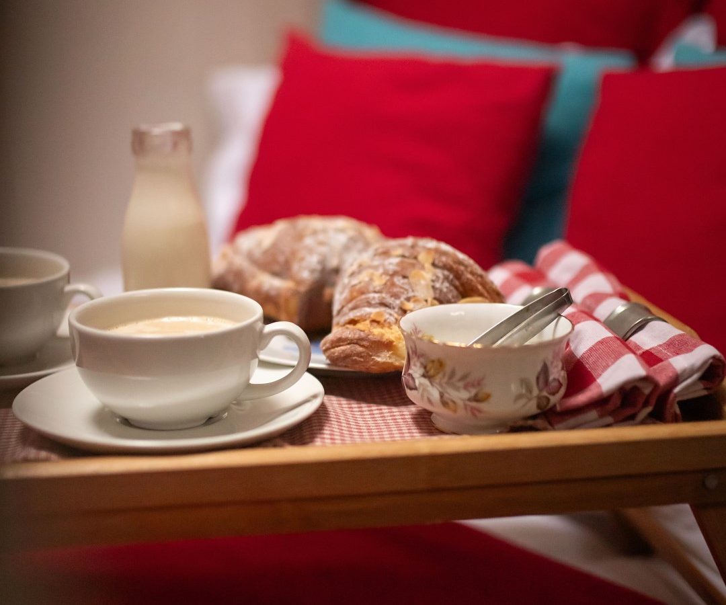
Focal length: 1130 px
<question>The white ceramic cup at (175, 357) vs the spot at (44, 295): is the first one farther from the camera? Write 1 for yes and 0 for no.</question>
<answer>0</answer>
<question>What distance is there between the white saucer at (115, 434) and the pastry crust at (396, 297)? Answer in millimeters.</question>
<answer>195</answer>
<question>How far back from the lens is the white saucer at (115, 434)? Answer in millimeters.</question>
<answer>573</answer>
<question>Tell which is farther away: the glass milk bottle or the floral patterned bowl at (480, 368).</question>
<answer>glass milk bottle</answer>
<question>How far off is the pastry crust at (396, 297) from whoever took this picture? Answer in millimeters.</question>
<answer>682</answer>
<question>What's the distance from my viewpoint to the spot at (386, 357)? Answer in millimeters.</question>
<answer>646</answer>
